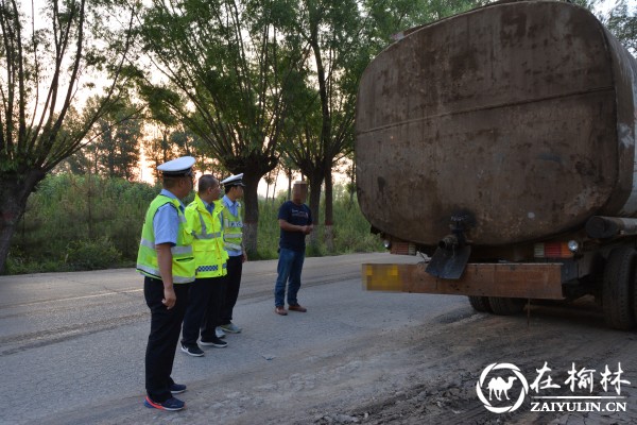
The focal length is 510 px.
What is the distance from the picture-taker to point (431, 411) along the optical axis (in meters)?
3.50

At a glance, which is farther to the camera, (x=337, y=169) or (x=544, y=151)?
(x=337, y=169)

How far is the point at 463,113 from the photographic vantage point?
5078 millimetres

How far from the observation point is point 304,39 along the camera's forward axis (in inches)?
634

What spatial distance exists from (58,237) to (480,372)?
1379cm

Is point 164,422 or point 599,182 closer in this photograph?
point 164,422

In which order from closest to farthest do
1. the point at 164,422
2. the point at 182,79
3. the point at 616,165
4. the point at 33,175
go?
1. the point at 164,422
2. the point at 616,165
3. the point at 33,175
4. the point at 182,79

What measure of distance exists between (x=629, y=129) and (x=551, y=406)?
8.20ft

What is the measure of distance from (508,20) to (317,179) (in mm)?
15179

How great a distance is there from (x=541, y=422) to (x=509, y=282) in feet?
4.89

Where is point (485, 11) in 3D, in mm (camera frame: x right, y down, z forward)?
(1638, -1971, 4973)

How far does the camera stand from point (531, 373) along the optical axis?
14.1ft

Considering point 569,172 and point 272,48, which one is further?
point 272,48

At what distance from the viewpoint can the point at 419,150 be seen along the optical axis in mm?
5430

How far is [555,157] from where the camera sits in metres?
4.53

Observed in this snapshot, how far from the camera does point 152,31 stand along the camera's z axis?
13.9m

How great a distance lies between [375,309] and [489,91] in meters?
3.63

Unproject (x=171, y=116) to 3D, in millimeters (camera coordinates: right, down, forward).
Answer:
(-4527, -2958, 15625)

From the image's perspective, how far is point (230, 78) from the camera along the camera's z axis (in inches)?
589

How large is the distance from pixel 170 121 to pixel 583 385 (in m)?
13.9

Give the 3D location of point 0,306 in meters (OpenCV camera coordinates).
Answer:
(-4.75, 1.41, 7.59)

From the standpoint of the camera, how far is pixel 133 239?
15195mm

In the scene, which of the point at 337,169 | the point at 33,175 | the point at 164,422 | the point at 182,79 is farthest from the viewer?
the point at 337,169
